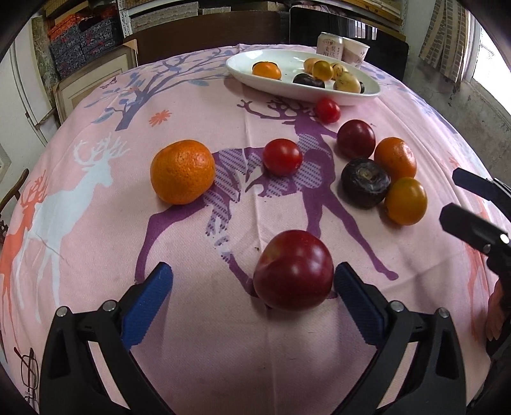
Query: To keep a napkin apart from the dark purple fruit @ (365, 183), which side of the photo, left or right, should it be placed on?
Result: left
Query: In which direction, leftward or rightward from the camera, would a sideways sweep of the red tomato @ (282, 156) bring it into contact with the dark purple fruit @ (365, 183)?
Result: rightward
